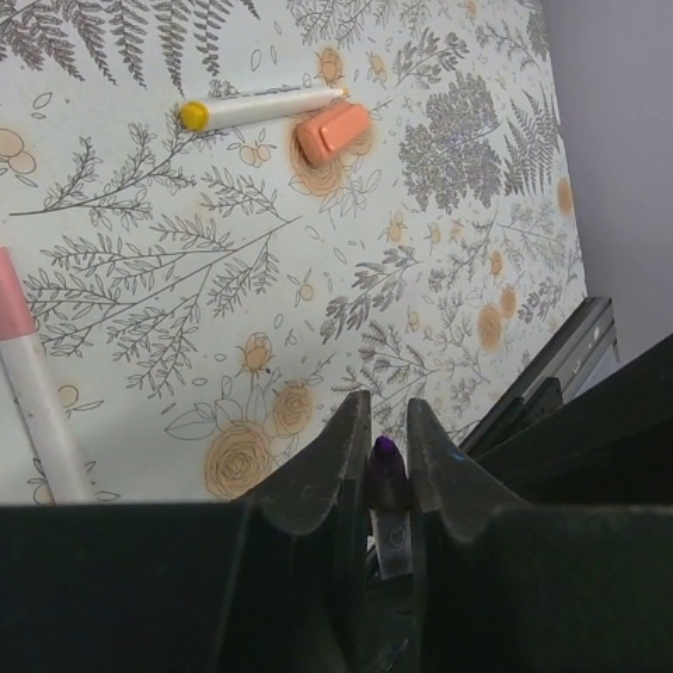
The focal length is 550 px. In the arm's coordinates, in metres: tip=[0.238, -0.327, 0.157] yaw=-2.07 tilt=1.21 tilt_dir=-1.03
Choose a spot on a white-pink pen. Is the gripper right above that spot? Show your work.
White-pink pen: at (24, 368)
Spot straight below the gripper: (133, 395)
Offset right in the image: about -0.043 m
Offset up in the image: about 0.012 m
Image right, in the arm's axes = (cos(yaw), sin(yaw)) = (cos(-2.07), sin(-2.07)) = (-0.479, -0.878)
Image up, in the arm's axes = (-sin(yaw), cos(yaw)) = (0.878, -0.479)
Move = offset right * image right + offset up * image up = -0.043 * (-0.479, -0.878) + 0.012 * (0.878, -0.479) = (0.031, 0.032) m
Goal = tip + move = (0.238, -0.327) + (0.031, 0.032) = (0.269, -0.295) m
Length of the move = sqrt(0.031^2 + 0.032^2) = 0.045 m
Lined up (within 0.02 m)? 0.045 >= 0.02, so no
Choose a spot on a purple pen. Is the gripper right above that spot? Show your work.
Purple pen: at (384, 460)
Spot straight below the gripper: (133, 395)
Offset right in the image: about -0.019 m, after correcting for the viewing angle (in raw pixels, the point is right of the landing spot)
Offset up in the image: about -0.011 m
Image right, in the arm's axes = (cos(yaw), sin(yaw)) = (cos(-2.07), sin(-2.07)) = (-0.479, -0.878)
Image up, in the arm's axes = (-sin(yaw), cos(yaw)) = (0.878, -0.479)
Move = offset right * image right + offset up * image up = -0.019 * (-0.479, -0.878) + (-0.011) * (0.878, -0.479) = (-0.001, 0.022) m
Goal = tip + move = (0.238, -0.327) + (-0.001, 0.022) = (0.237, -0.305) m
Length of the move = sqrt((-0.001)^2 + 0.022^2) = 0.022 m
Lined up (within 0.02 m)? 0.022 >= 0.02, so no
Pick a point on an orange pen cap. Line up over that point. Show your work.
Orange pen cap: at (332, 133)
Spot straight below the gripper: (133, 395)
Offset right in the image: about 0.090 m
Offset up in the image: about 0.139 m
Image right, in the arm's axes = (cos(yaw), sin(yaw)) = (cos(-2.07), sin(-2.07)) = (-0.479, -0.878)
Image up, in the arm's axes = (-sin(yaw), cos(yaw)) = (0.878, -0.479)
Move = offset right * image right + offset up * image up = 0.090 * (-0.479, -0.878) + 0.139 * (0.878, -0.479) = (0.079, -0.146) m
Goal = tip + move = (0.238, -0.327) + (0.079, -0.146) = (0.317, -0.473) m
Length of the move = sqrt(0.079^2 + (-0.146)^2) = 0.166 m
Lined up to begin with (within 0.02 m)? 0.166 >= 0.02, so no
